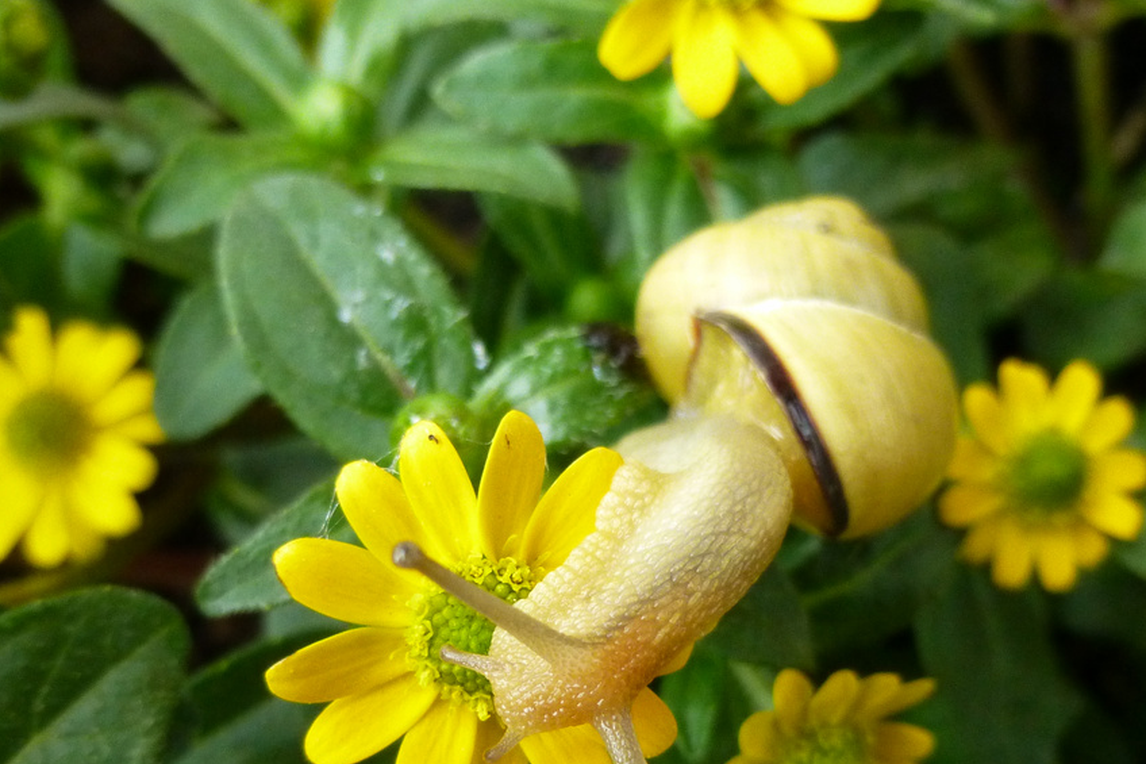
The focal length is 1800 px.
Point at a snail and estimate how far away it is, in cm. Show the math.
Position in the image: (726, 472)
Opposite edges: (504, 752), (877, 233)
Span in pixels = √((877 − 504)² + (752 − 233)²) = 639 px
Real span ≈ 3.6 cm
Distance from the camera = focal length × real span ÷ span in pixels = 1800 × 3.6 ÷ 639 = 10.1 cm
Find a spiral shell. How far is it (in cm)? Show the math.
Position in the image: (808, 357)
Opposite edges: (699, 233), (929, 494)
Span in pixels = √((929 − 699)² + (494 − 233)²) = 348 px
Real span ≈ 2.0 cm
Distance from the camera = focal length × real span ÷ span in pixels = 1800 × 2.0 ÷ 348 = 10.3 cm
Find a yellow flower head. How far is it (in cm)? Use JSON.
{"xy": [433, 622], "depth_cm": 9.6}
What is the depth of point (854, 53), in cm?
12.6
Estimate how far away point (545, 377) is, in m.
0.106
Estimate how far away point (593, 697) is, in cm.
9.4
